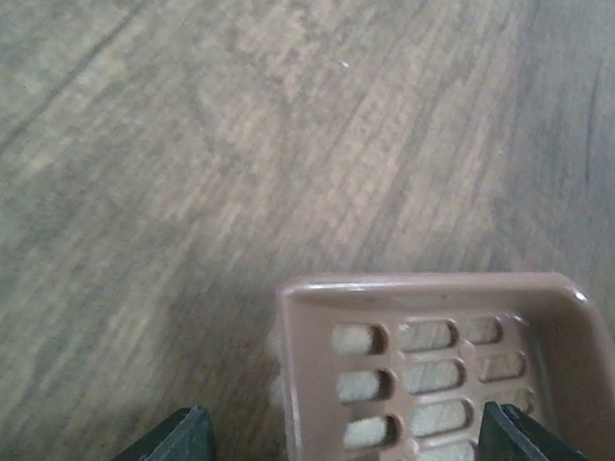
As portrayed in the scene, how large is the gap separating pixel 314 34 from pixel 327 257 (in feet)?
0.236

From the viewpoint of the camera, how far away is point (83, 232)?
10.5 cm

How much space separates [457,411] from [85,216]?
104mm

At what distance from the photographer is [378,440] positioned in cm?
11.5

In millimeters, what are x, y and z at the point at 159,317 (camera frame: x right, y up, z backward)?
(-31, -19, -105)

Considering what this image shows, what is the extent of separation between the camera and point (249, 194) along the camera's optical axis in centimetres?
12.4

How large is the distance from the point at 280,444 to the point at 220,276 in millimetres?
40

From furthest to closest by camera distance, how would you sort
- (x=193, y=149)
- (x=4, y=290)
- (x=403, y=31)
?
1. (x=403, y=31)
2. (x=193, y=149)
3. (x=4, y=290)

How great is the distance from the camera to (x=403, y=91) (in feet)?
0.525

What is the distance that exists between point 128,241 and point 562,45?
20.6 cm

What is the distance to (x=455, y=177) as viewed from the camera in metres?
0.157

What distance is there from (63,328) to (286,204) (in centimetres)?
5.8

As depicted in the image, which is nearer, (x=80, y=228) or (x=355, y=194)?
(x=80, y=228)

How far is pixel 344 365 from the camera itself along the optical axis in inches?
4.59

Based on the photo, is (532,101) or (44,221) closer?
(44,221)

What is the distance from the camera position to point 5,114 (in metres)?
0.107

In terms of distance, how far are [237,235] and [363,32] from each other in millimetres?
86

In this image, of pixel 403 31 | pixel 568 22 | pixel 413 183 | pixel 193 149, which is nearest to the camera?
pixel 193 149

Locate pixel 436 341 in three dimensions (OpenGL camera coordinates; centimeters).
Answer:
(3.6, -3.1, -13.2)

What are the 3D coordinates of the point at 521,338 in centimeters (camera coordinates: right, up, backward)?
(6.6, -3.3, -14.3)

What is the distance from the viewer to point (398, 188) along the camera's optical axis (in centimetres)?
14.5

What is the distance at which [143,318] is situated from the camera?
0.339 feet

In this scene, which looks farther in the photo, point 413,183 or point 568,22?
point 568,22
